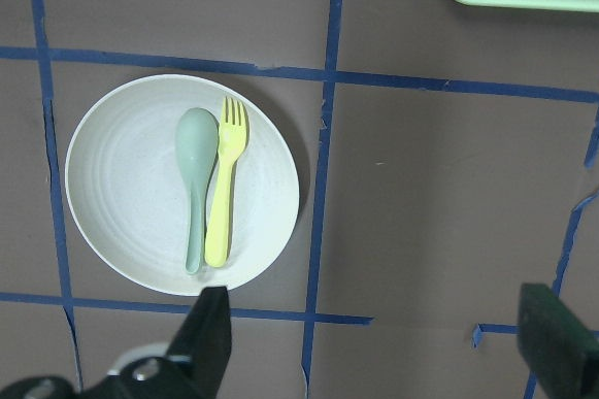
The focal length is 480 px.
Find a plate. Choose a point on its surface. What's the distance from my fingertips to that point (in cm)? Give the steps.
Where the fingertips would meet: pixel (373, 296), depth ≈ 15.9 cm
Plate: pixel (127, 197), depth ≈ 43.6 cm
Ahead = object depth - fingertip depth = 43.6 - 15.9 = 27.7 cm
Right of the fingertips ≈ -20.2 cm
Down from the fingertips ≈ -2.3 cm
Total distance = sqrt(ahead^2 + right^2 + down^2) = sqrt(27.7^2 + (-20.2)^2 + (-2.3)^2) = 34.4 cm
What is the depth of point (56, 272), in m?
0.461
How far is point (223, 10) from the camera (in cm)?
39.0
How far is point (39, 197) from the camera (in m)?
0.439
